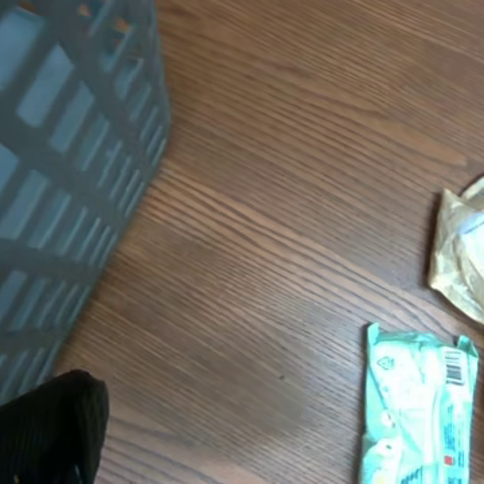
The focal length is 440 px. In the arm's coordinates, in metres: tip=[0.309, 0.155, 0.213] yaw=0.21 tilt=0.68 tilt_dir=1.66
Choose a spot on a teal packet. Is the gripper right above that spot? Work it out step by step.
Teal packet: at (421, 370)
Going straight down, the gripper lands at: (274, 358)
Error right in the picture ~ 0.099 m
Error up in the picture ~ -0.006 m
Picture right, in the arm's axes = (cos(yaw), sin(yaw)) = (cos(0.21), sin(0.21)) = (0.978, 0.208)
Picture up, in the arm's axes = (-sin(yaw), cos(yaw)) = (-0.208, 0.978)
Move = error right * picture right + error up * picture up = 0.099 * (0.978, 0.208) + (-0.006) * (-0.208, 0.978) = (0.098, 0.015) m
Goal = tip + move = (0.309, 0.155) + (0.098, 0.015) = (0.407, 0.170) m
Distance to move = sqrt(0.098**2 + 0.015**2) = 0.099 m
Lined up (within 0.02 m)? 0.099 >= 0.02, so no
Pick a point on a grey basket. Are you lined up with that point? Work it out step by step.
Grey basket: at (24, 102)
Going straight down, the gripper lands at: (274, 358)
Error right in the picture ~ -0.086 m
Error up in the picture ~ 0.084 m
Picture right, in the arm's axes = (cos(yaw), sin(yaw)) = (cos(0.21), sin(0.21)) = (0.978, 0.208)
Picture up, in the arm's axes = (-sin(yaw), cos(yaw)) = (-0.208, 0.978)
Move = error right * picture right + error up * picture up = -0.086 * (0.978, 0.208) + 0.084 * (-0.208, 0.978) = (-0.102, 0.064) m
Goal = tip + move = (0.309, 0.155) + (-0.102, 0.064) = (0.207, 0.219) m
Distance to move = sqrt((-0.102)**2 + 0.064**2) = 0.120 m
Lined up (within 0.02 m)? 0.120 >= 0.02, so no
